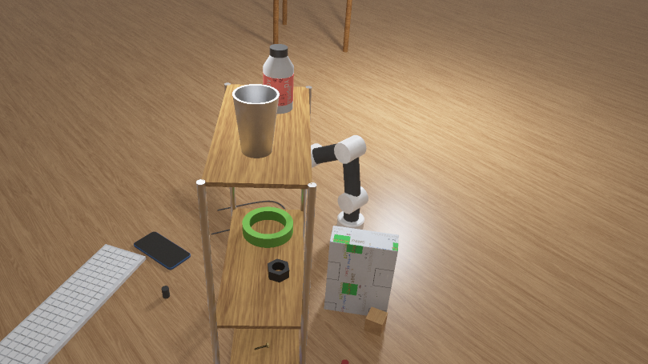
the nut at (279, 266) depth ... 100 cm
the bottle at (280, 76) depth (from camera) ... 87 cm
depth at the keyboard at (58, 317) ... 124 cm
